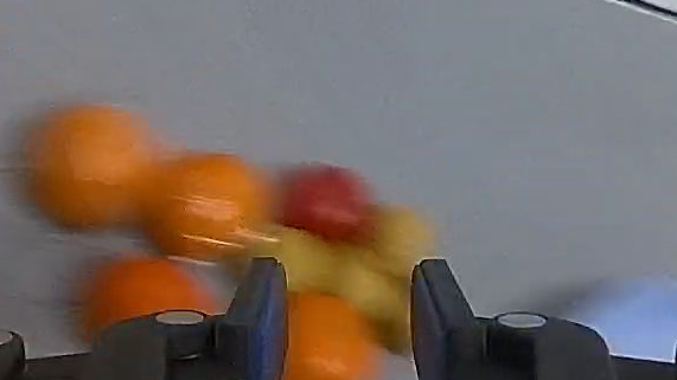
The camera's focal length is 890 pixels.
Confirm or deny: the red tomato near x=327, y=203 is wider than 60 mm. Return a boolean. false
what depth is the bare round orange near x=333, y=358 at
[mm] around 263 mm
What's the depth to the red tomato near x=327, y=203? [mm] around 304 mm
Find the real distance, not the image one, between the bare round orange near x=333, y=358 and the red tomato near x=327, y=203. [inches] around 2.3 in
